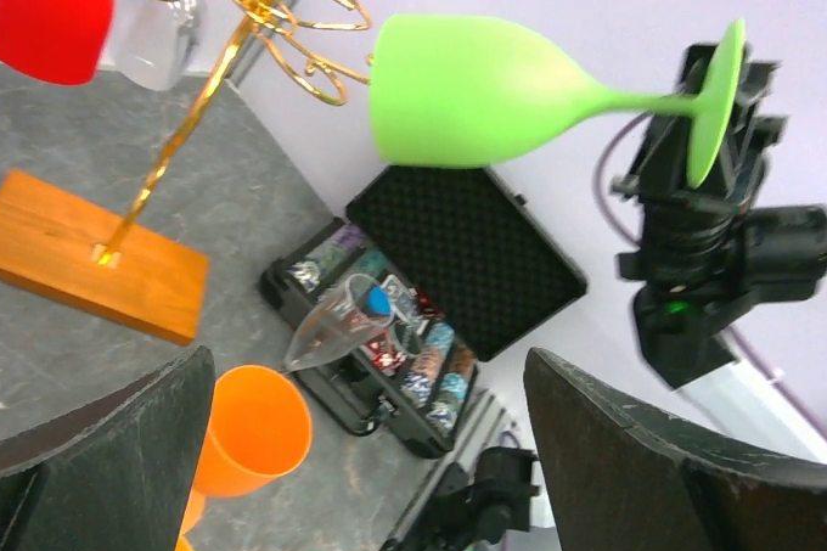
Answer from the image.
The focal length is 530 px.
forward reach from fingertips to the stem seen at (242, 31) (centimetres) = 30.8
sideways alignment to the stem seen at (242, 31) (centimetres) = left 9.4
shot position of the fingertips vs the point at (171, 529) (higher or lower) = higher
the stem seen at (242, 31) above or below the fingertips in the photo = above
